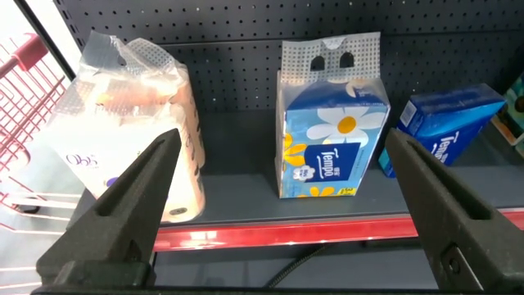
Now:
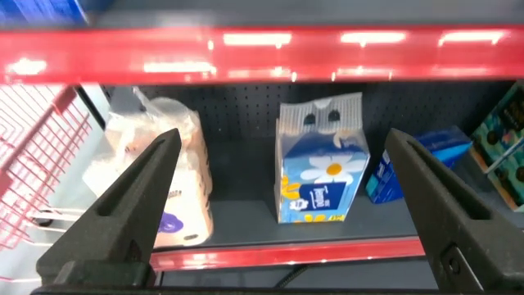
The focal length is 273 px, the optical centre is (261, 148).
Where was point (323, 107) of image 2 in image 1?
[334, 48]
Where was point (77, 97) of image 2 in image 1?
[47, 53]
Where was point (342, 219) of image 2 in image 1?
[353, 193]
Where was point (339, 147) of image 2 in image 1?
[353, 96]
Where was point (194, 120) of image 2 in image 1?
[181, 74]
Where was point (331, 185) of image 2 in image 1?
[342, 147]
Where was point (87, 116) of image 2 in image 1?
[61, 78]
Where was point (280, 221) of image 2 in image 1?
[282, 196]
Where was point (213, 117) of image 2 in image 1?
[206, 84]
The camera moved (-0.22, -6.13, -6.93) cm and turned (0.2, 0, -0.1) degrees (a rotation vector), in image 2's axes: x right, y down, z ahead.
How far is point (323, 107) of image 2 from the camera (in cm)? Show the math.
Same point in image 1: (334, 48)
Lens distortion: small
With the camera's turn undone = (334, 48) rotated by (-0.2, 0, 0.1) degrees = (334, 49)
Disparity in y = 49 - 107 = -58 px
Pixels from centre = 49 - 148 = -99 px
Depth = (focal length * move down - pixels from centre * move ahead) / disparity = (273 * (-6.13) - (-99) * (-6.93)) / (-58) = (-1673.49 - 686.07) / (-58) = -2359.56 / (-58) = 40.7 cm
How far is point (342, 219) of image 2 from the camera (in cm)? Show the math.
Same point in image 1: (353, 193)
Lens distortion: small
With the camera's turn undone = (353, 193) rotated by (-0.2, 0, 0.1) degrees = (353, 194)
Disparity in y = 194 - 219 = -25 px
Pixels from centre = 194 - 148 = 46 px
Depth = (focal length * move down - pixels from centre * move ahead) / disparity = (273 * (-6.13) - 46 * (-6.93)) / (-25) = (-1673.49 - (-318.78)) / (-25) = -1354.71 / (-25) = 54.2 cm
